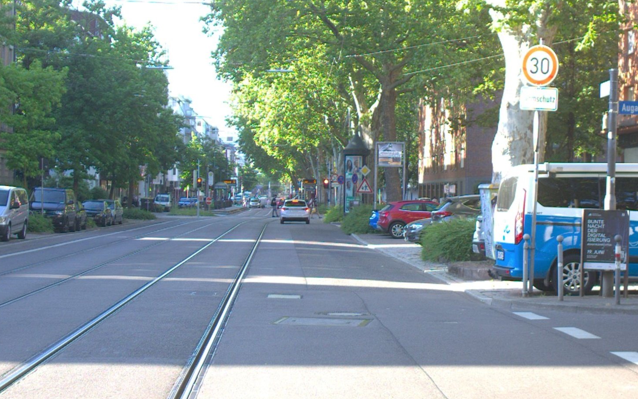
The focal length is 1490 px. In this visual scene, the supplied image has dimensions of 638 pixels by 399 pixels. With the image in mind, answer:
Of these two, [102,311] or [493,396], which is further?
[102,311]

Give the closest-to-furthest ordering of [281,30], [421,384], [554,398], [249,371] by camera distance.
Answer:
[554,398] → [421,384] → [249,371] → [281,30]

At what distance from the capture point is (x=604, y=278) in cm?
2257

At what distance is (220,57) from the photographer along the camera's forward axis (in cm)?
7339

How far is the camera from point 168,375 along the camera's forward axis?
41.5 ft

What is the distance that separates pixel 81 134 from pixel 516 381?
6582cm

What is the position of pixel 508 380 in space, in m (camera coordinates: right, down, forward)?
(1.54, 1.47, 12.17)

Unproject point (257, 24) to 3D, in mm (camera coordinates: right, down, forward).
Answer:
(-2719, -7627, 65779)

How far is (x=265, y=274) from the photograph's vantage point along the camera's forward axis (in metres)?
28.7

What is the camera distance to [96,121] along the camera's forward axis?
254 feet

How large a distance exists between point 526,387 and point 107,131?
66.9 metres

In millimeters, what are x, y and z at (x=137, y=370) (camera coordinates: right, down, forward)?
(-1582, 1482, 13009)

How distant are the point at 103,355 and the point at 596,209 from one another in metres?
11.0

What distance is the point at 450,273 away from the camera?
31.1 meters

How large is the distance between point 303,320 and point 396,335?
2275 mm

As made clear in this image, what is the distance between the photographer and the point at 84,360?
13.6m

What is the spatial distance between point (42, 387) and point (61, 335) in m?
4.27

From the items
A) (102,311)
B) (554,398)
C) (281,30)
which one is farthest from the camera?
(281,30)

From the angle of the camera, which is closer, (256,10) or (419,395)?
(419,395)

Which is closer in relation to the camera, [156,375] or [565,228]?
[156,375]

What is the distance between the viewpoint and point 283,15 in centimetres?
6298

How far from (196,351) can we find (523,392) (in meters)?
4.12

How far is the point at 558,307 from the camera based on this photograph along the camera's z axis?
68.6 ft
